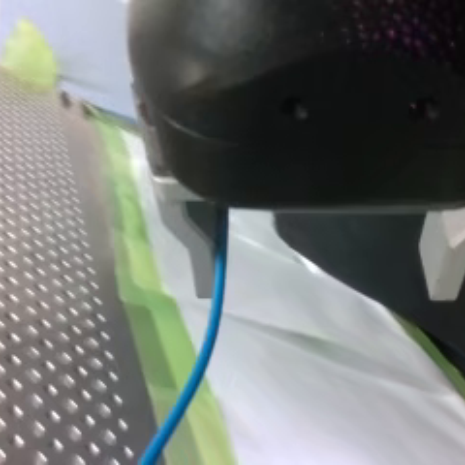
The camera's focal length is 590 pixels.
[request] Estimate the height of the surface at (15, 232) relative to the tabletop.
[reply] Approximately 0 millimeters.
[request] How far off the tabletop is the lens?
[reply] Approximately 241 millimeters.
